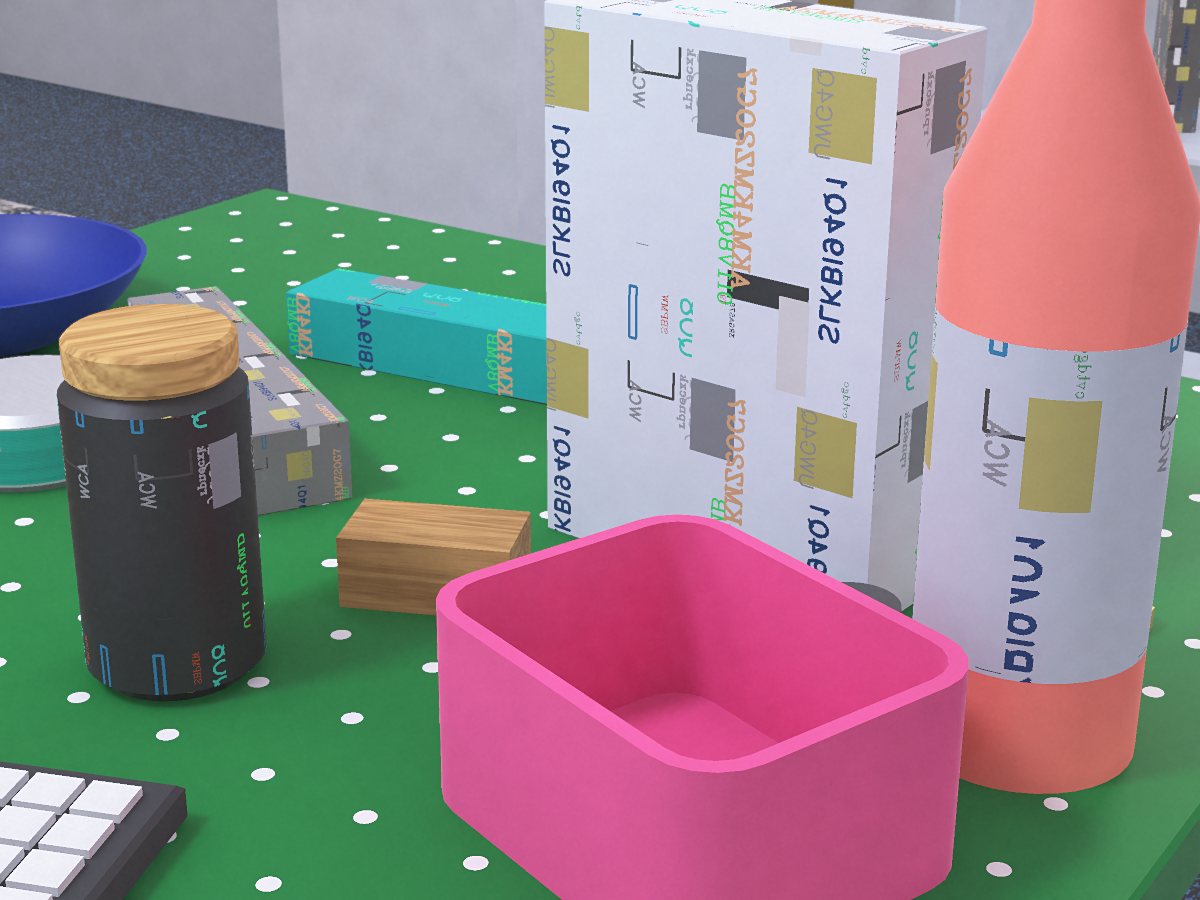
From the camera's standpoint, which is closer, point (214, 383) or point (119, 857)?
point (119, 857)

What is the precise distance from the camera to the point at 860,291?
0.682 m

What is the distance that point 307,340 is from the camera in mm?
1001

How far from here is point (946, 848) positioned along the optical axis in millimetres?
582

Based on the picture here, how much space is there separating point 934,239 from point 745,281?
0.069m

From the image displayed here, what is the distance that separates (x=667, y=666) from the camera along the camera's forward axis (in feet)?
2.229

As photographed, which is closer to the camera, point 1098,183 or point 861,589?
point 1098,183

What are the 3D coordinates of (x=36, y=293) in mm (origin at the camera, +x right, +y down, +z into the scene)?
(-309, -86, 1080)

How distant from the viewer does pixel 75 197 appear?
13.648 feet

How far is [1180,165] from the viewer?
0.572 meters

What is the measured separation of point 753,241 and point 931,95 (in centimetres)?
8.2

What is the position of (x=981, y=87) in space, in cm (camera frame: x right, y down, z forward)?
(13.4, -12.8, 69.4)

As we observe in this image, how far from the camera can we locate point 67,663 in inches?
27.85

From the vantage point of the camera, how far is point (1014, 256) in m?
0.570

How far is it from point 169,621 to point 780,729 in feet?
0.682

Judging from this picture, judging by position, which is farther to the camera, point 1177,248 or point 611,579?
point 611,579

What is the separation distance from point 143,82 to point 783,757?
4.738 meters
